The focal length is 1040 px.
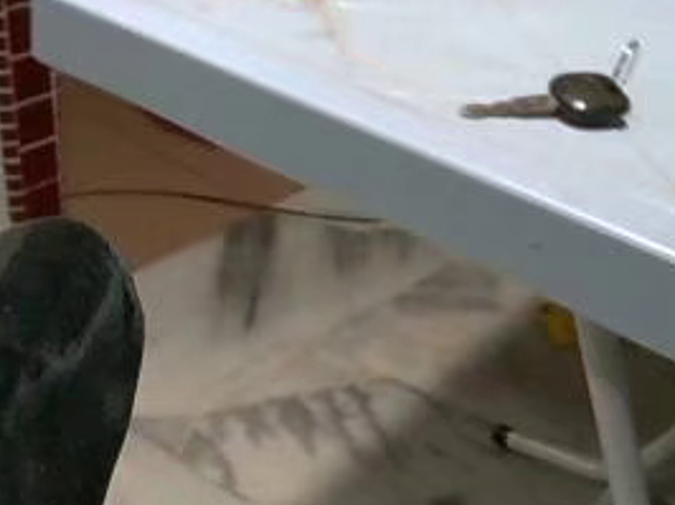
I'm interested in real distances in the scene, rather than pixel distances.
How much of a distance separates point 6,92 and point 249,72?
1.993 ft

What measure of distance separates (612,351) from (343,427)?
0.72 m

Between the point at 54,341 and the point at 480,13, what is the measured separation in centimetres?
52.5

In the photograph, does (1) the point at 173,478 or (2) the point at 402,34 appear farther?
(1) the point at 173,478

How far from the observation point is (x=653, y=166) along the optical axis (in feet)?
1.44

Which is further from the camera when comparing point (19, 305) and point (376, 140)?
point (376, 140)

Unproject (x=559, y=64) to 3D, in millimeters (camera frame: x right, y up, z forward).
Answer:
(114, 96, 523)

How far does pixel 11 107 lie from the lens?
1.02 metres

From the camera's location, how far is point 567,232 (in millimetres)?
402

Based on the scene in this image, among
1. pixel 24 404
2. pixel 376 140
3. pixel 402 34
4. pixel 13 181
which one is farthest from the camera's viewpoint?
pixel 13 181

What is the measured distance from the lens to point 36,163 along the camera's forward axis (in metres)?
1.08

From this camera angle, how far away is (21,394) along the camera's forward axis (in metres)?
0.07

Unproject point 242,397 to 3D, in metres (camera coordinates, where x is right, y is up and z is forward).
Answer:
(-0.122, -0.188, 1.342)

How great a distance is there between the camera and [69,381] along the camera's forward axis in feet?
0.27

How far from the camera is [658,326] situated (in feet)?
1.28

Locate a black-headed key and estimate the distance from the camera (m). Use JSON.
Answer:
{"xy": [577, 102], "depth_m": 0.464}

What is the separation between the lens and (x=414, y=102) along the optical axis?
0.47 m

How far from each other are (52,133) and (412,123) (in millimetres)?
707
